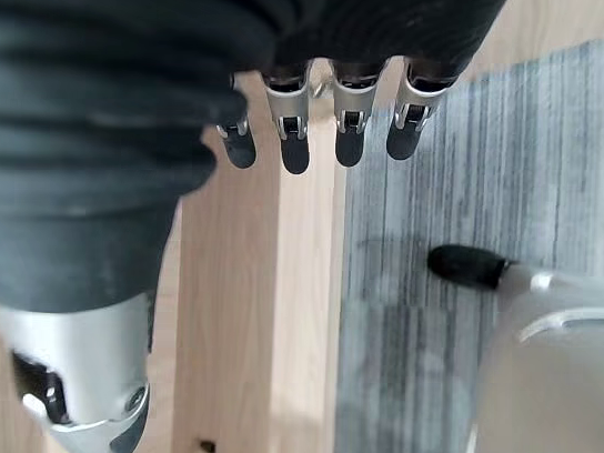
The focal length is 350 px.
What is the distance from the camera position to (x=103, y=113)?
4.3 cm

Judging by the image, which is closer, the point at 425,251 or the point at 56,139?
the point at 56,139

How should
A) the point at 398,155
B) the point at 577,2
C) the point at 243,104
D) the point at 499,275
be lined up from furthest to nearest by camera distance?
the point at 499,275
the point at 577,2
the point at 398,155
the point at 243,104

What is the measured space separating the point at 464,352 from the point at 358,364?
0.596 feet

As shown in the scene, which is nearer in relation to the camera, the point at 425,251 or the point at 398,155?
the point at 398,155

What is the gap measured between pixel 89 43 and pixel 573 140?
0.70 m

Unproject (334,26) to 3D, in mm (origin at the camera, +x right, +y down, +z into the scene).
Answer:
(6, -39, 70)

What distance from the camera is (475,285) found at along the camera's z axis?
58.2 cm

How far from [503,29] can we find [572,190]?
268 millimetres

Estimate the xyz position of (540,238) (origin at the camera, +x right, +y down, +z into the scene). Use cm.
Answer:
(37.2, 1.9, 56.9)

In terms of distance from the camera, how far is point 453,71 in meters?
0.11

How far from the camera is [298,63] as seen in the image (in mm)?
87

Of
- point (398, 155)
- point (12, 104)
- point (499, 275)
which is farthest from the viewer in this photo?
point (499, 275)

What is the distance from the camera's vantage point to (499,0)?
0.07 metres

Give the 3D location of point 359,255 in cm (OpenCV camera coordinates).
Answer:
(10.8, 5.6, 66.7)

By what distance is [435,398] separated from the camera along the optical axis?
23.54 inches

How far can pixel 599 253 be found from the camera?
1.775 feet

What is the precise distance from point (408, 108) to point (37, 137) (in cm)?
13.6

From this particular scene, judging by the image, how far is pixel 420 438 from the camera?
60.1cm

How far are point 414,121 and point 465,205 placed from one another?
0.51 meters

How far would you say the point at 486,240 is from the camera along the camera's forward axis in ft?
1.95

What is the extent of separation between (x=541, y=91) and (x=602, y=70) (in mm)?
84

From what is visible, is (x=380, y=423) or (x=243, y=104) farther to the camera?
(x=380, y=423)
